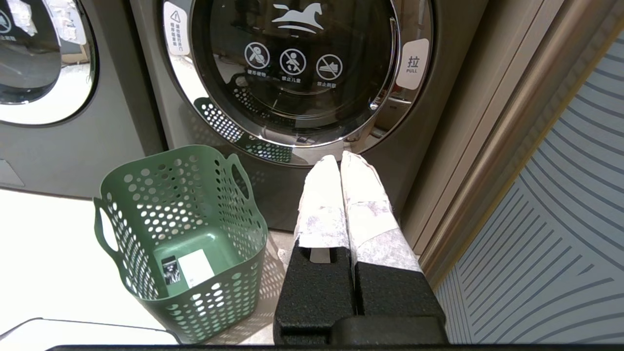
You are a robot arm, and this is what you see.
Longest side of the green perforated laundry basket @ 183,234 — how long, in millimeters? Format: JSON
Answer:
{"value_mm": 449}
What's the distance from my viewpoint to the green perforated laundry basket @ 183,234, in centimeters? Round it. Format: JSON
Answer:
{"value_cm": 95}
